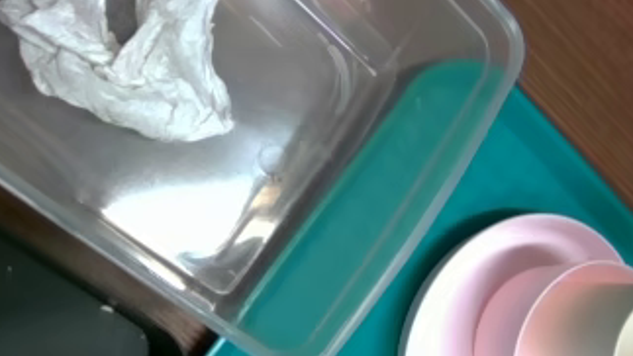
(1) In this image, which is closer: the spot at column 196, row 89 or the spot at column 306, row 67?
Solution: Closer: the spot at column 196, row 89
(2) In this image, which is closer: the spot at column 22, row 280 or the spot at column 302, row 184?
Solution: Closer: the spot at column 22, row 280
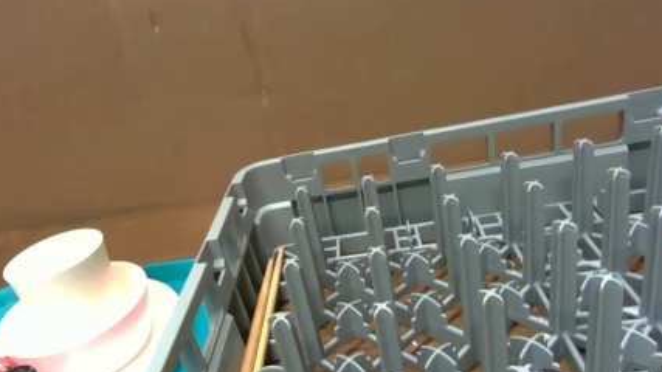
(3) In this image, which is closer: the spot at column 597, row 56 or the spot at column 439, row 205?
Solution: Closer: the spot at column 439, row 205
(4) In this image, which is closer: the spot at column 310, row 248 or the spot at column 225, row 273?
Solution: Closer: the spot at column 225, row 273
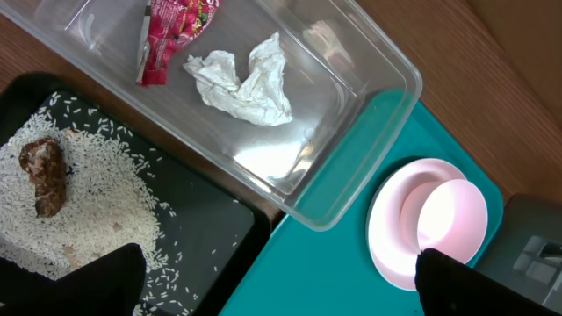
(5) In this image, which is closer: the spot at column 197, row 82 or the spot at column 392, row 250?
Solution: Closer: the spot at column 197, row 82
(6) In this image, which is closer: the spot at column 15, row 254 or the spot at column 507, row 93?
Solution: Closer: the spot at column 15, row 254
